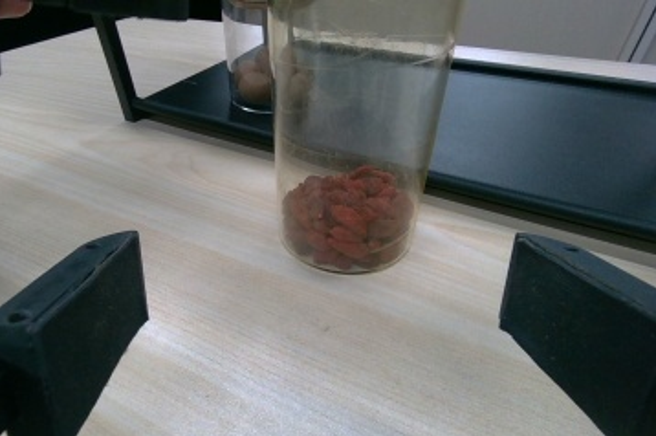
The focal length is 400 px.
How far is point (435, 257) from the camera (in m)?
0.181
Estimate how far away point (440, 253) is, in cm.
18.3
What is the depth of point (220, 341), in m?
0.150
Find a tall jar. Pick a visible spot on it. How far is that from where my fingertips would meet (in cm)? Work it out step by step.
Where the fingertips would meet: pixel (316, 243), depth ≈ 11.2 cm
Tall jar: pixel (360, 50), depth ≈ 12.2 cm
Ahead = object depth - fingertip depth = 12.2 - 11.2 = 1.0 cm
Right of the fingertips ≈ 1.4 cm
Down from the fingertips ≈ -5.9 cm
Total distance = √(ahead² + right² + down²) = √(1.0² + 1.4² + (-5.9)²) = 6.1 cm
